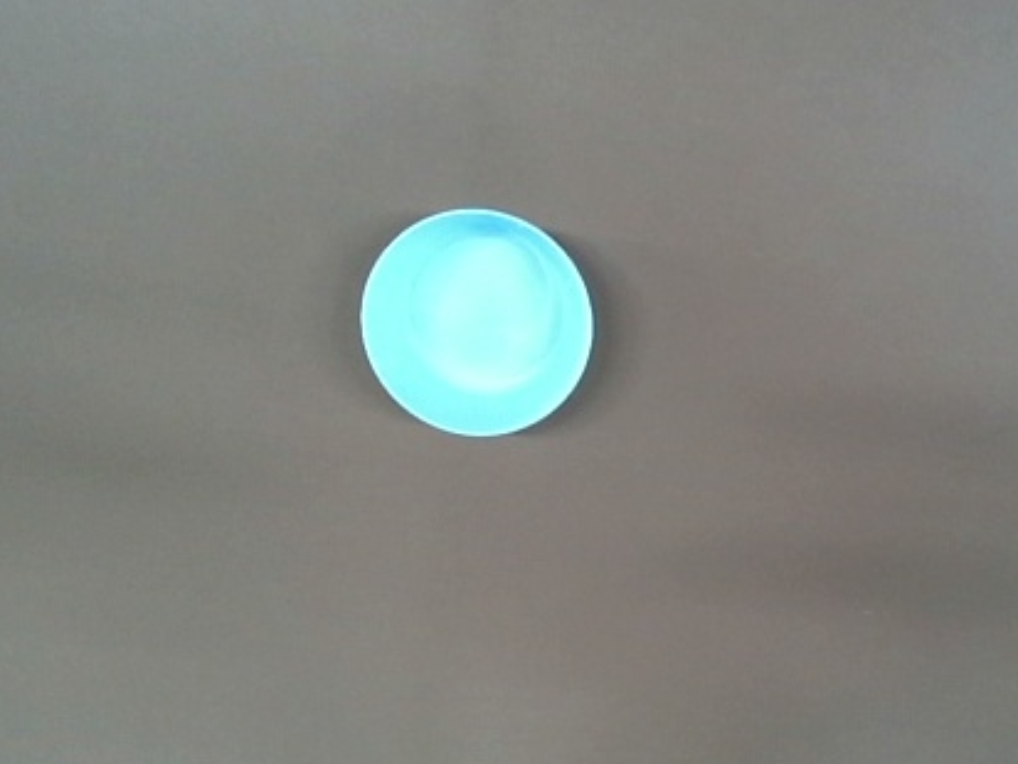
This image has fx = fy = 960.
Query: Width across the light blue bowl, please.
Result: 120mm
